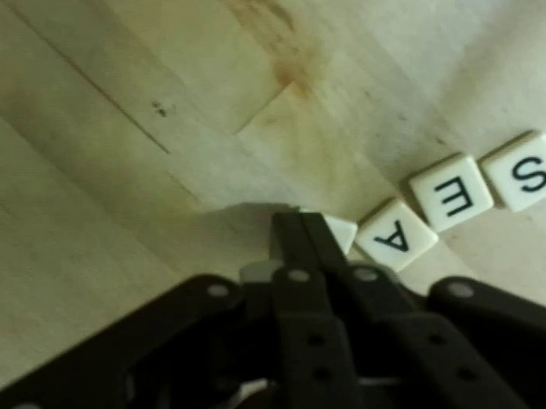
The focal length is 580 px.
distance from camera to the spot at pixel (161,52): 160 mm
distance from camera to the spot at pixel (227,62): 163 mm
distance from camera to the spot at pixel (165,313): 110 mm
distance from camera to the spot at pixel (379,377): 108 mm
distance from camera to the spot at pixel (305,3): 158 mm
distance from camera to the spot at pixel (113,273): 187 mm
